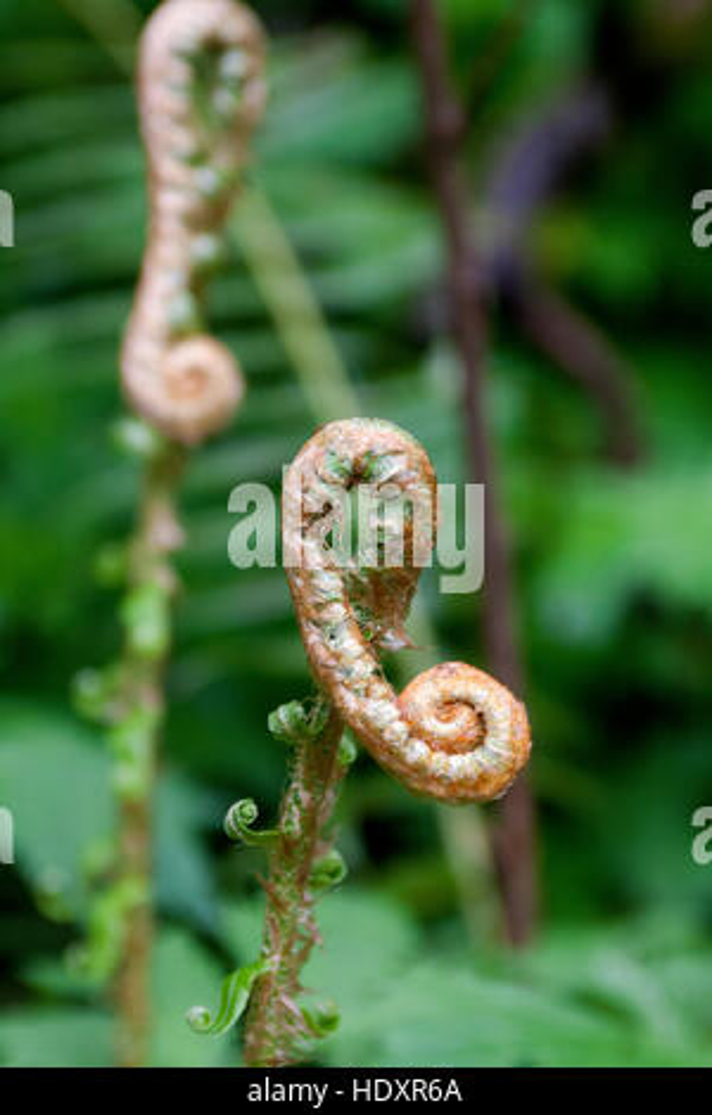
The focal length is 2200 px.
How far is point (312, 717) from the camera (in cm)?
24.9
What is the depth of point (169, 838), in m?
0.447
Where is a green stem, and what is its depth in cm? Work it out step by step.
Position in the image: (141, 741)
Opposite edges: (126, 1063), (160, 451)
Size in the image = sqrt((160 - 126)**2 + (1063 - 451)**2) = 613 px
Actual size ~ 9.5 cm
Depth = focal length * actual size / size in the image = 2200 * 9.5 / 613 = 34.1 cm
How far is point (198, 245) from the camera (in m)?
0.331
